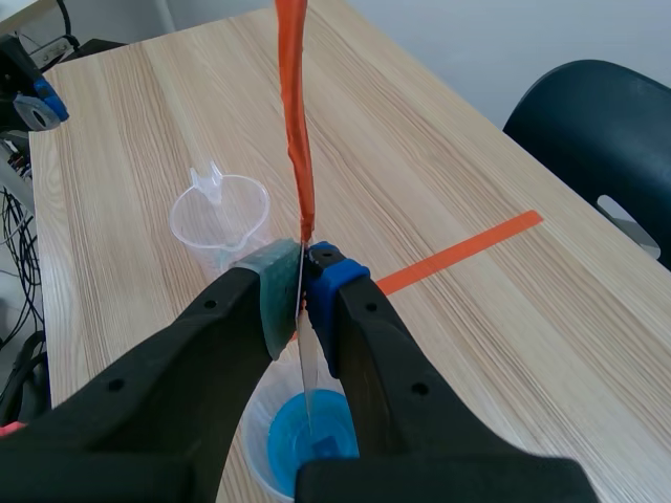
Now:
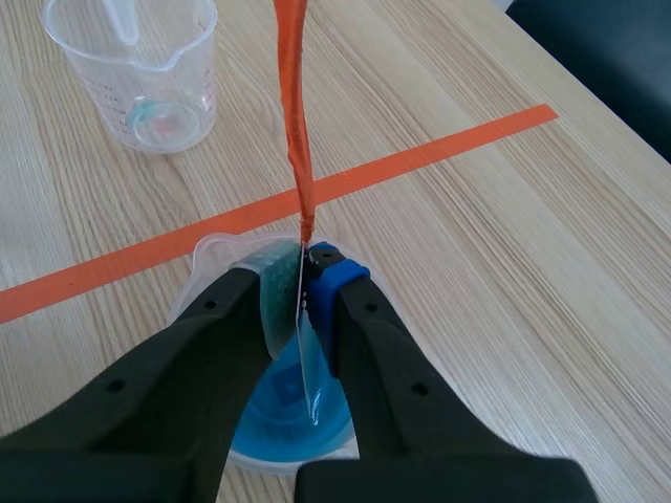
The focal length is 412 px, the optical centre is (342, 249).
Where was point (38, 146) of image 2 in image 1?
[162, 284]
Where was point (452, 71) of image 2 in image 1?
[453, 191]
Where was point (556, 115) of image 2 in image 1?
[541, 219]
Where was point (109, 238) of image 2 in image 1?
hidden
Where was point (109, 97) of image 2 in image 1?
[206, 260]
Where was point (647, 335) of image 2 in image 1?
[613, 410]
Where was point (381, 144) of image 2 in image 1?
[393, 261]
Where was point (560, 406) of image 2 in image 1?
hidden
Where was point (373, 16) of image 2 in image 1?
[390, 151]
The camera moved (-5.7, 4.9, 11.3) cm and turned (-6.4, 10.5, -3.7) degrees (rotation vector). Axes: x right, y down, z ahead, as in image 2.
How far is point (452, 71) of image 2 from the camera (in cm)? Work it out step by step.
Same point in image 1: (453, 191)
Lens distortion: small
Corrected for the turn = (453, 191) rotated by (6.4, -10.5, 3.7) degrees = (381, 151)
Shift in y = 151 - 71 = 80 px
Pixels from centre = 151 - 249 = -98 px
Depth = (focal length × move down - pixels from centre × move ahead) / shift = (412 × 4.9 - (-98) × 11.3) / 80 = (2018.8 - (-1107.4)) / 80 = 3126.2 / 80 = 39.1 cm
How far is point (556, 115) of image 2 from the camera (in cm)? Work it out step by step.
Same point in image 1: (541, 219)
Lens distortion: small
Corrected for the turn = (541, 219) rotated by (6.4, -10.5, 3.7) degrees = (459, 186)
Shift in x = 459 - 556 = -97 px
Pixels from centre = 459 - 342 = 117 px
Depth = (focal length × move right - pixels from centre × move ahead) / shift = (412 × (-5.7) - 117 × 11.3) / (-97) = (-2348.4 - 1322.1) / (-97) = -3670.5 / (-97) = 37.8 cm
